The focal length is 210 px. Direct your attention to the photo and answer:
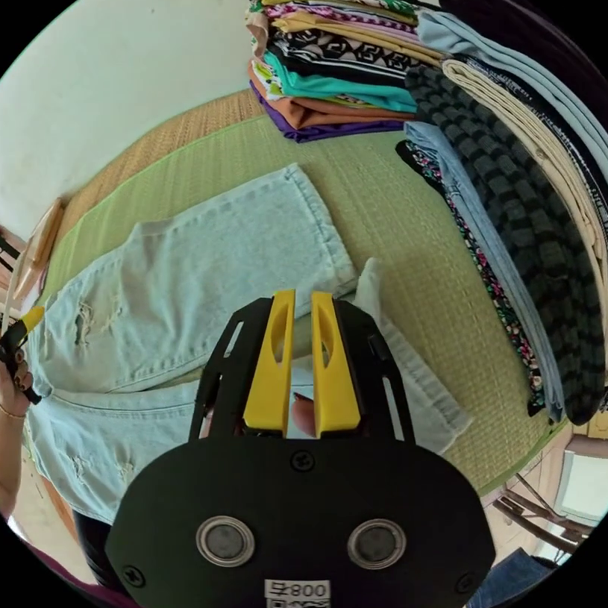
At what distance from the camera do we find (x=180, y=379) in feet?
0.72

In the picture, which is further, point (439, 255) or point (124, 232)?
point (124, 232)

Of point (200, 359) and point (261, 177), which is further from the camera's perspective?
point (261, 177)

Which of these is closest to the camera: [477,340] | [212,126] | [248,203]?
[477,340]

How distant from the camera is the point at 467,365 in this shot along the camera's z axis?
18.0cm

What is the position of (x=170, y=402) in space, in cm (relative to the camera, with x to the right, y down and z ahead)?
(-16.1, 11.9, 20.8)

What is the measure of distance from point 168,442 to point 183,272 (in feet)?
0.73

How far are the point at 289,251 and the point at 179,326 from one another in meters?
0.17

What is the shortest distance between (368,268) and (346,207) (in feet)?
0.34

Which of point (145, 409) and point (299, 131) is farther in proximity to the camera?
point (299, 131)

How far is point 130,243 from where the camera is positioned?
275 millimetres

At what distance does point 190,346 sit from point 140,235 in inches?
9.04

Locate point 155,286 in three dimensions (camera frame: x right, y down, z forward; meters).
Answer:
(-0.216, -0.025, 0.260)

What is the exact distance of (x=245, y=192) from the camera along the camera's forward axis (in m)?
0.29

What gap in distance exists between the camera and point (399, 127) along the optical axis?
0.30 metres

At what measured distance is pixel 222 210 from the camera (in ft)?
0.93

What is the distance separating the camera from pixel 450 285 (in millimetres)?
208

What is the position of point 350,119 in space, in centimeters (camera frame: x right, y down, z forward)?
(8.2, -32.7, 28.1)

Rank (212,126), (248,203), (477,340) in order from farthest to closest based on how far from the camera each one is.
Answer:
(212,126) → (248,203) → (477,340)

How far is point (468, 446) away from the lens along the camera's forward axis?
0.15 meters

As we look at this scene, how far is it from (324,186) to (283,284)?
15.9cm

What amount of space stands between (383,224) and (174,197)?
359 millimetres

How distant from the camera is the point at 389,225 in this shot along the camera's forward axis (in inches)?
9.48
